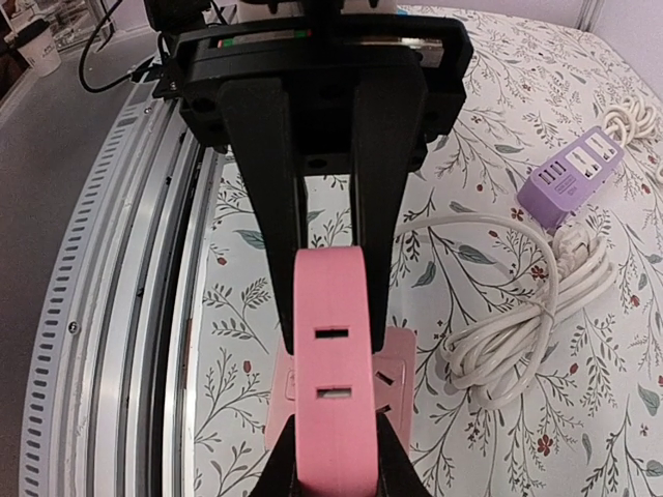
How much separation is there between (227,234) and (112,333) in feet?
0.420

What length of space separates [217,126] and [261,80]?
1.29 inches

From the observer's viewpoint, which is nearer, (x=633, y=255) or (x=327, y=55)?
(x=327, y=55)

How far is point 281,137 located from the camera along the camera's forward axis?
0.089 m

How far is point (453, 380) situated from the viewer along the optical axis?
0.687 ft

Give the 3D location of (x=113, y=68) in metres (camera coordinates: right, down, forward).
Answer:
(-0.369, -0.298, 0.463)

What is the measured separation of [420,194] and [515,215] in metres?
0.089

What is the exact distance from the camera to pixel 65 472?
17.9cm

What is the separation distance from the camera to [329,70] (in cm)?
9.0

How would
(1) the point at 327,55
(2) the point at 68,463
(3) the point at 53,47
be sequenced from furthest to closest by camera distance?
(3) the point at 53,47 > (2) the point at 68,463 > (1) the point at 327,55

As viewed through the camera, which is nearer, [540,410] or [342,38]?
[342,38]

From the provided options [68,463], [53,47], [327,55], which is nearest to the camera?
[327,55]

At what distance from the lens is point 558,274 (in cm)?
22.3

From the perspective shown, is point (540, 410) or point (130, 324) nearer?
point (540, 410)

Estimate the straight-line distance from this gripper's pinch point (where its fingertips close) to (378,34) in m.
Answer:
0.119

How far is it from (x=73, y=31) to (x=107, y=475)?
0.996 metres

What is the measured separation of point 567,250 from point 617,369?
0.110 meters

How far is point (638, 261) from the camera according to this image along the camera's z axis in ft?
0.833

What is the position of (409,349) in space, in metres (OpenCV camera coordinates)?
(0.032, 0.043, 0.143)

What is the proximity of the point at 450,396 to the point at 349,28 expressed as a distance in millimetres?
217

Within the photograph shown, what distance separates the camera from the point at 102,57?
49.6 centimetres

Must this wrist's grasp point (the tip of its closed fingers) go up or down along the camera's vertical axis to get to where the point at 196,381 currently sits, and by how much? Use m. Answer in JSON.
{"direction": "down", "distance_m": 0.042}

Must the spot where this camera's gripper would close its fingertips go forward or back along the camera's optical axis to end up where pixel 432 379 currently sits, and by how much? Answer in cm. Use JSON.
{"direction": "forward", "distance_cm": 12.6}

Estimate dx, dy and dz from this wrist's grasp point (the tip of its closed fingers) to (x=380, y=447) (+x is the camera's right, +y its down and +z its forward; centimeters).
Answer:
(1.0, -0.6, -2.0)

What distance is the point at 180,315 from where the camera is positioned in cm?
25.5

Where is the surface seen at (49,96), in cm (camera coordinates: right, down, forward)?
(-51.0, -26.9, 45.3)

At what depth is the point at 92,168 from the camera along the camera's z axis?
0.337 m
